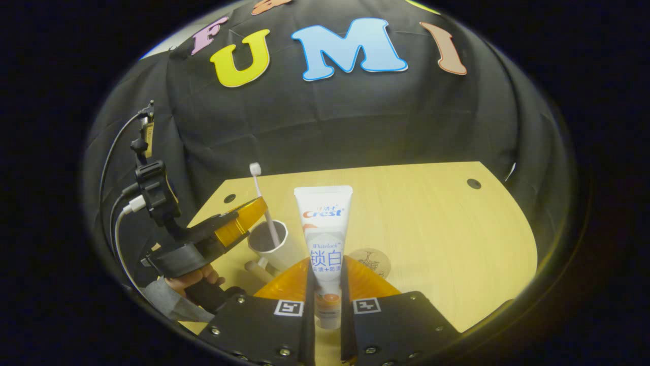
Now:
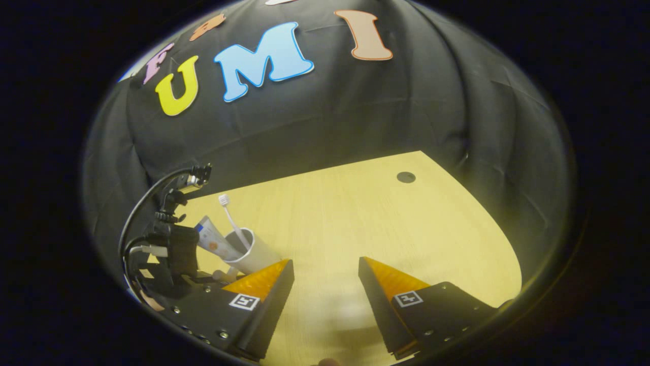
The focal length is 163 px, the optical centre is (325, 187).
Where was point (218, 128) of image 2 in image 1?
[291, 106]
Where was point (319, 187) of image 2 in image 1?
[402, 182]
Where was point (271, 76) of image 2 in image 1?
[363, 65]
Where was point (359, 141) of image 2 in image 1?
[434, 143]
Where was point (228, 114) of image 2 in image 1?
[305, 93]
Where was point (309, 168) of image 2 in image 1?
[383, 162]
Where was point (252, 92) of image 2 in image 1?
[338, 76]
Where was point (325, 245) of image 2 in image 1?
[422, 237]
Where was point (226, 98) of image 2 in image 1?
[306, 77]
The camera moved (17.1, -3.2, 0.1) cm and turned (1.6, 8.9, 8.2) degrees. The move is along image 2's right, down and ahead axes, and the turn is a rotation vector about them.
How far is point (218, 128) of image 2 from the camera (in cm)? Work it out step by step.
In image 1: (291, 106)
Lens distortion: too large to triangulate
Depth ≈ 49.7 cm
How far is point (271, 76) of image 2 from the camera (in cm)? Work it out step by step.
In image 1: (363, 65)
Lens distortion: too large to triangulate
Depth ≈ 38.6 cm
